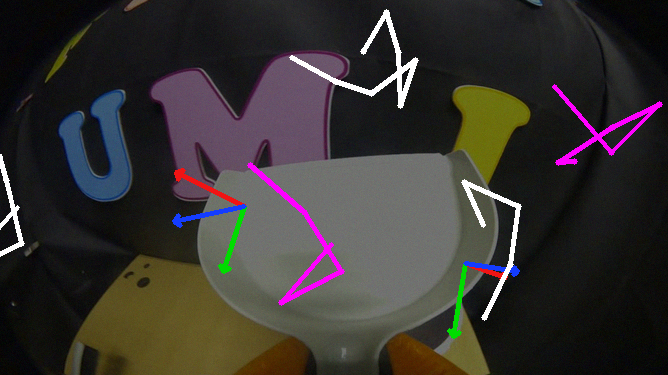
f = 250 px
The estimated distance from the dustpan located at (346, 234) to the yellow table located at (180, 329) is 0.56m.
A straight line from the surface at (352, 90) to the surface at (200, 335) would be 0.63m long.
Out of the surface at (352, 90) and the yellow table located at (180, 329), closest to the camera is the surface at (352, 90).
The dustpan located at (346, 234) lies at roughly 0.17m from the camera.
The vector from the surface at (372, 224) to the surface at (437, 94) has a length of 0.25m.
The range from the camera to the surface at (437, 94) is 0.29m.
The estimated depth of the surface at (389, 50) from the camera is 0.26m.
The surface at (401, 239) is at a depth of 0.16m.
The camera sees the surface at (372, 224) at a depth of 0.17m.
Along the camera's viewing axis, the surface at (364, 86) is 0.30m out.
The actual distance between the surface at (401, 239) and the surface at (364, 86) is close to 0.24m.
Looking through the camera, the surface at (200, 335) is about 0.40m away.
